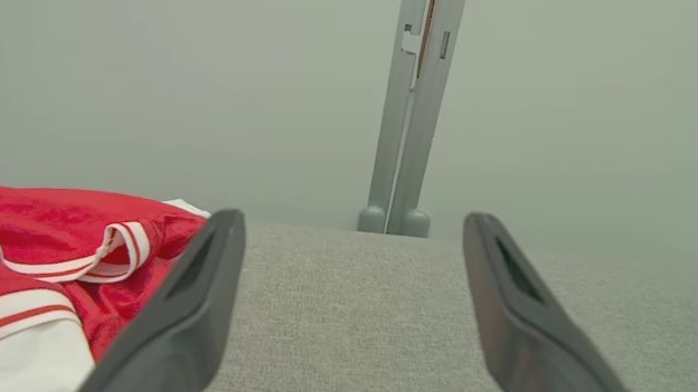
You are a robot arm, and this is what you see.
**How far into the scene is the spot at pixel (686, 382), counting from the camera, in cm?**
34.1 centimeters

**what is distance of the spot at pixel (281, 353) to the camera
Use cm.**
31.4 centimeters

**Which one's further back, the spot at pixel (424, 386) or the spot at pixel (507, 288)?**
the spot at pixel (424, 386)

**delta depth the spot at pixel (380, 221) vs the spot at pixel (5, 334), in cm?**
59.1 centimeters

